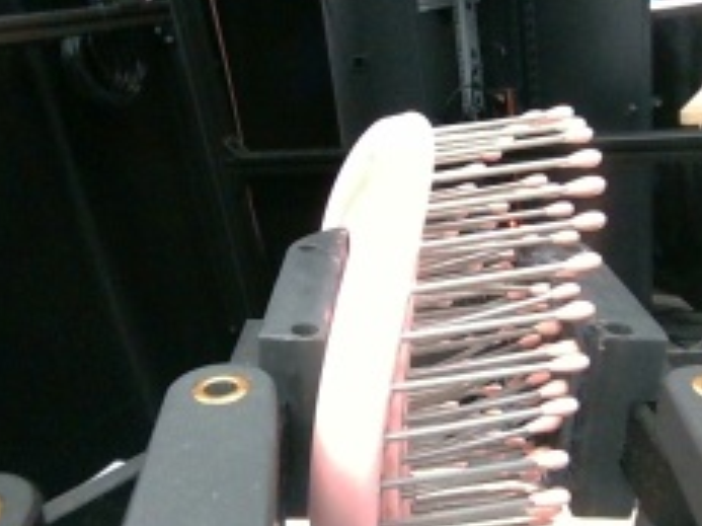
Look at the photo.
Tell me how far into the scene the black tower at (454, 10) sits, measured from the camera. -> approx. 185 cm
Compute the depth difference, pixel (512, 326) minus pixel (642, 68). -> approx. -122 cm
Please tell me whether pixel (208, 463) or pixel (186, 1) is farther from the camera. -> pixel (186, 1)
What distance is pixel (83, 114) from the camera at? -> approx. 122 cm
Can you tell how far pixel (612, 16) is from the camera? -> approx. 136 cm
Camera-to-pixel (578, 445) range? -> approx. 8 cm
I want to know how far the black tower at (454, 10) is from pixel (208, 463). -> approx. 195 cm
